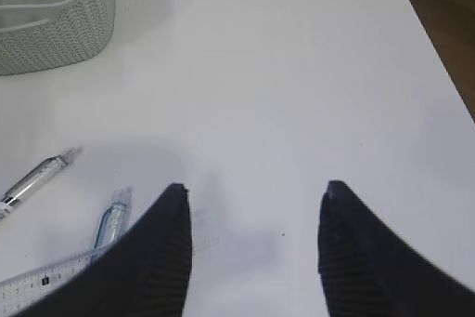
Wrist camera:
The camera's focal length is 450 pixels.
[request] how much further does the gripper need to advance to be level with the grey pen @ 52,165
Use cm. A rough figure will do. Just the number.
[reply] 21
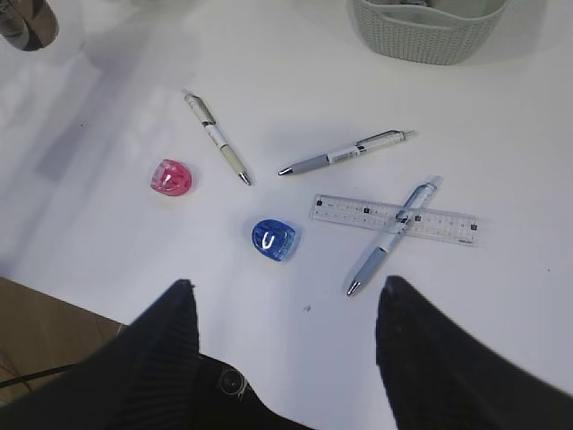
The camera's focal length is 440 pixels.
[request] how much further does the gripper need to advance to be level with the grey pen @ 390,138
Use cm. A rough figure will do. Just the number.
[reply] 34
